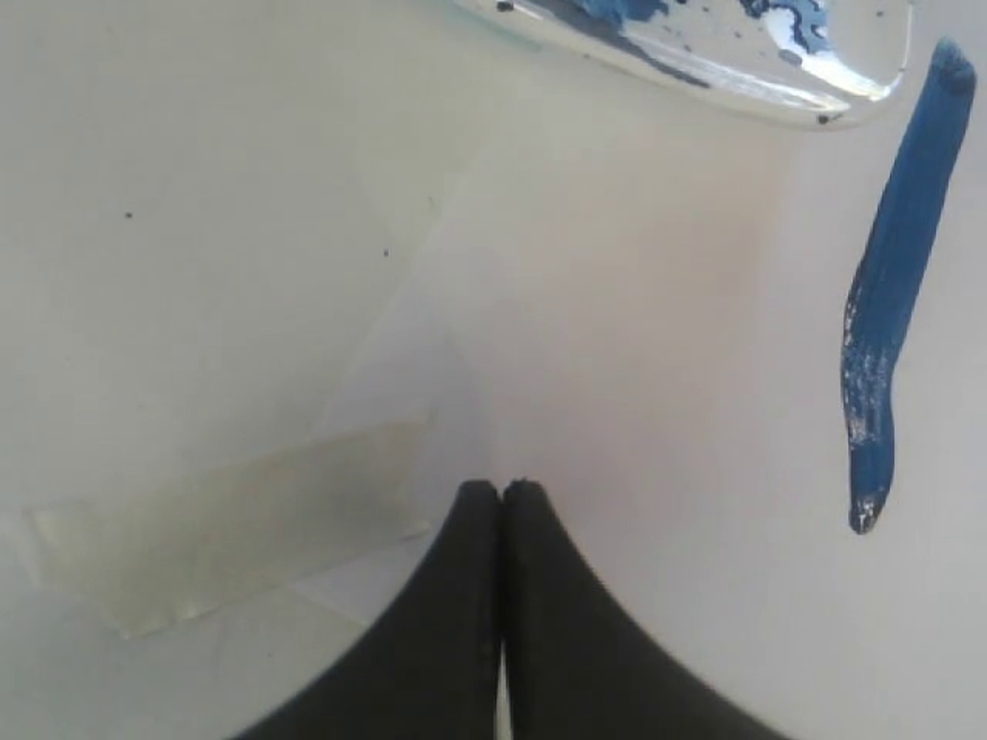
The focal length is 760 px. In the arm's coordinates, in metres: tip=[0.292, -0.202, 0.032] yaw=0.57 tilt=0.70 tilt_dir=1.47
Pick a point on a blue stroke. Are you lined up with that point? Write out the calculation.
Blue stroke: at (893, 295)
Going straight down, the gripper lands at: (499, 537)
Gap right in the picture ≈ 0.097 m
Gap up in the picture ≈ 0.049 m
Picture right, in the arm's axes = (cos(yaw), sin(yaw)) = (cos(0.57), sin(0.57)) = (0.842, 0.540)
Picture up, in the arm's axes = (-sin(yaw), cos(yaw)) = (-0.540, 0.842)
Move = gap right · picture right + gap up · picture up = 0.097 · (0.842, 0.540) + 0.049 · (-0.540, 0.842) = (0.055, 0.094) m
New position = tip + move = (0.292, -0.202) + (0.055, 0.094) = (0.347, -0.108) m
Length of the move = √(0.055² + 0.094²) = 0.109 m
Lined up (within 0.02 m)? 0.109 ≥ 0.02, so no
